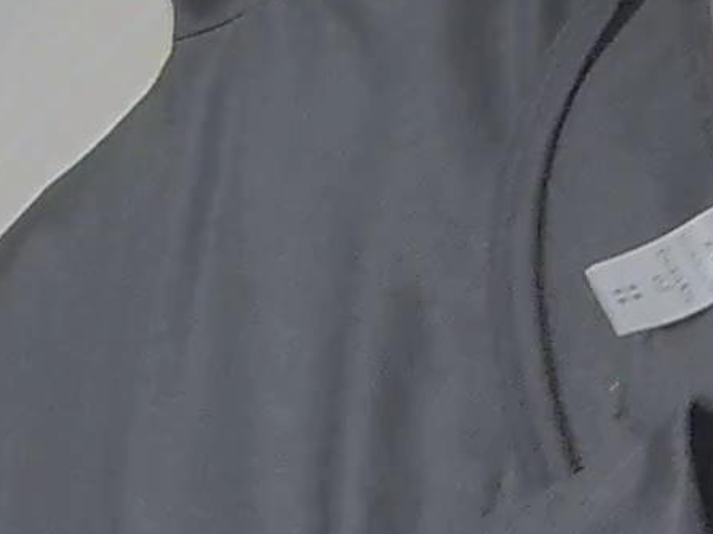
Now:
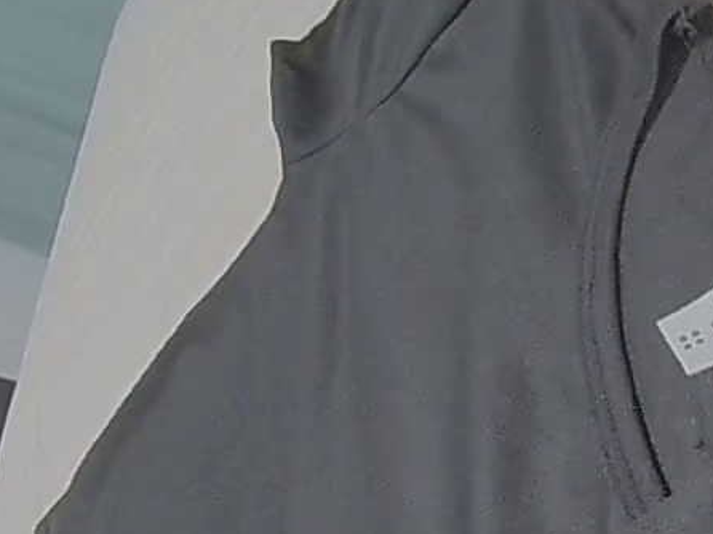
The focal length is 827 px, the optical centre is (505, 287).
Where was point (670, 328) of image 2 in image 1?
[601, 277]
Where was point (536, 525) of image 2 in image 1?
[413, 480]
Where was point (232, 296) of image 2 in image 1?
[96, 177]
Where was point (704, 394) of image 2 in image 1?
[631, 357]
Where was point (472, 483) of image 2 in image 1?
[343, 421]
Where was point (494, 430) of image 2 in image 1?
[376, 365]
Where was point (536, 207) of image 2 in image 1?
[457, 119]
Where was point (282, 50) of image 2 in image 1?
out of view
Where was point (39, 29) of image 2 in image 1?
out of view
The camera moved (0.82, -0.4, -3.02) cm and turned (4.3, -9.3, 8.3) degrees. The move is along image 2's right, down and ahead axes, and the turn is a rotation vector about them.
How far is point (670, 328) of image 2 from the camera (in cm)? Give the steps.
Same point in image 1: (601, 277)
Lens distortion: small
Without the rotation = (601, 277) rotated by (-4.3, 9.3, -8.3) degrees = (743, 316)
Parallax in x = 743 - 670 = 73 px
Pixels from centre = 743 - 505 = 238 px
Depth = (focal length × move right - pixels from centre × move ahead) / parallax = (827 × 0.82 - 238 × (-3.02)) / 73 = (678.14 - (-718.76)) / 73 = 1396.9 / 73 = 19.1 cm
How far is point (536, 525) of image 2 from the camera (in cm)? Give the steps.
Same point in image 1: (413, 480)
Lens distortion: small
Without the rotation = (413, 480) rotated by (-4.3, 9.3, -8.3) degrees = (581, 548)
Parallax in x = 581 - 536 = 45 px
Pixels from centre = 581 - 505 = 76 px
Depth = (focal length × move right - pixels from centre × move ahead) / parallax = (827 × 0.82 - 76 × (-3.02)) / 45 = (678.14 - (-229.52)) / 45 = 907.66 / 45 = 20.2 cm
